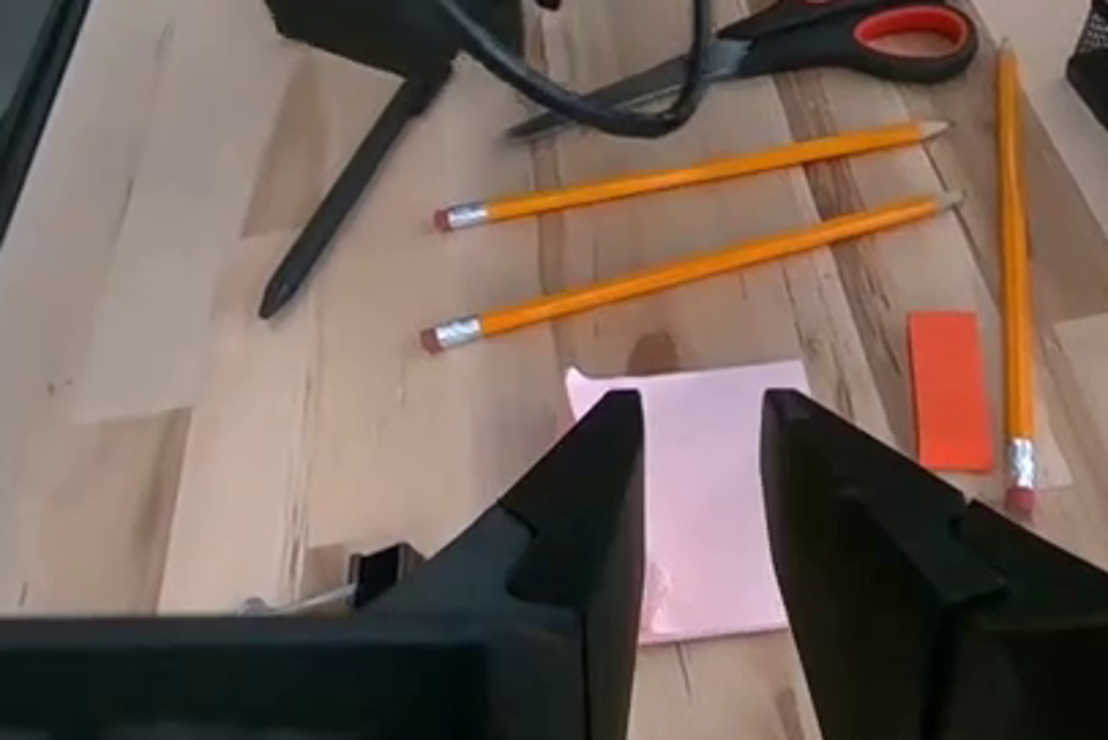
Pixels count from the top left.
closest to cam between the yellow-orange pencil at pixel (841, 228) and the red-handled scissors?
the yellow-orange pencil
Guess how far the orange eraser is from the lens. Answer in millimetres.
250 mm
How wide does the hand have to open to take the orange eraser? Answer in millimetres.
20 mm
